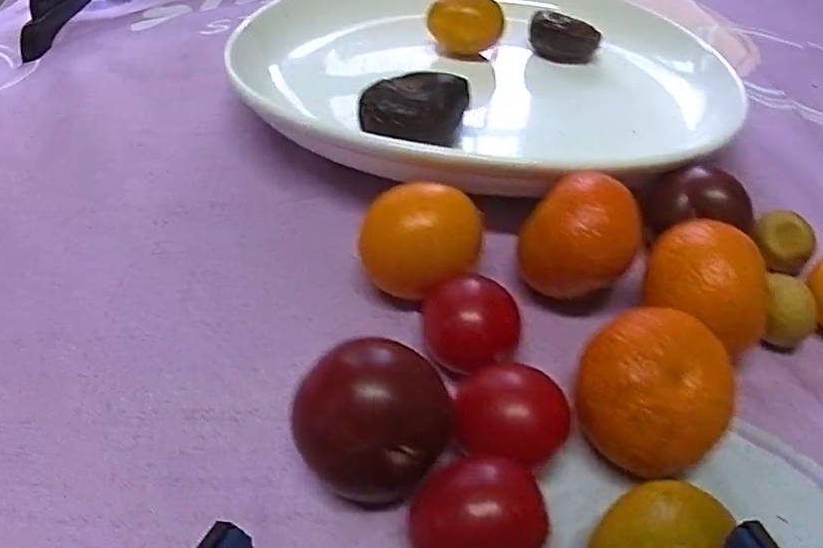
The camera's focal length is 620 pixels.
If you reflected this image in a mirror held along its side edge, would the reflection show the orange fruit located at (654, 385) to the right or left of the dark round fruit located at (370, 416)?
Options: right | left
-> left
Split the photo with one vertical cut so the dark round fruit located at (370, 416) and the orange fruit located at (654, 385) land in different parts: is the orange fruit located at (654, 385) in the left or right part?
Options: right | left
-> right
